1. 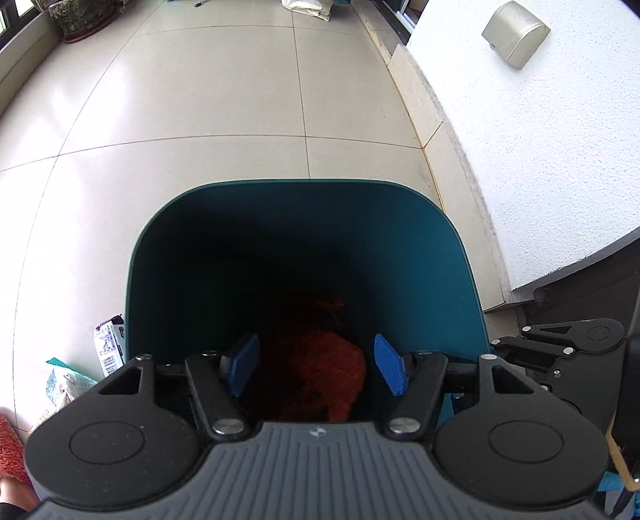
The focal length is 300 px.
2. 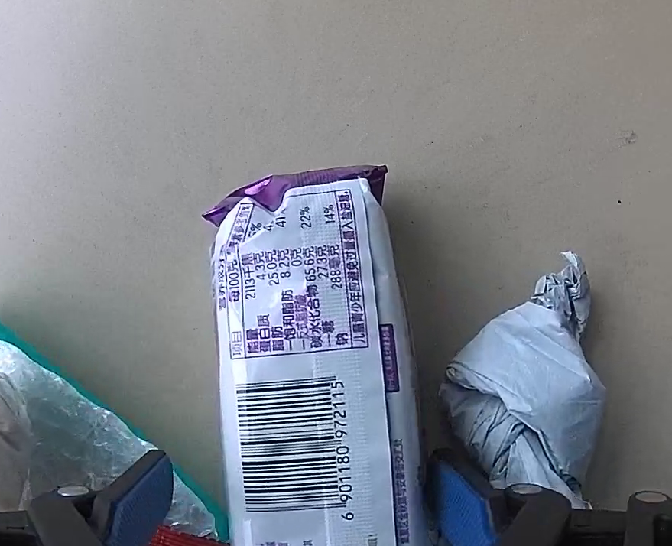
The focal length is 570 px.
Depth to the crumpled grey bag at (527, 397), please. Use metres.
0.142 metres.
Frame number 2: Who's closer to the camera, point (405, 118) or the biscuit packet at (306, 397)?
The biscuit packet at (306, 397).
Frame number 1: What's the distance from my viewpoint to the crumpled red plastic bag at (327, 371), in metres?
0.362 metres.
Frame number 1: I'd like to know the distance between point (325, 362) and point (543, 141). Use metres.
0.447 metres.
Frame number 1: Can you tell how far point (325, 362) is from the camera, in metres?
0.365 metres.
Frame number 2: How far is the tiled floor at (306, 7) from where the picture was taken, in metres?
0.213 metres.
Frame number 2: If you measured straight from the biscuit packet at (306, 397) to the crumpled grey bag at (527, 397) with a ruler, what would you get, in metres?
0.059 metres.
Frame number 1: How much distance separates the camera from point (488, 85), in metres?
0.407 metres.
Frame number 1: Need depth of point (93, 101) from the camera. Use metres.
0.511 metres.
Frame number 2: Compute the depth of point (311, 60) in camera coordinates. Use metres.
0.208 metres.
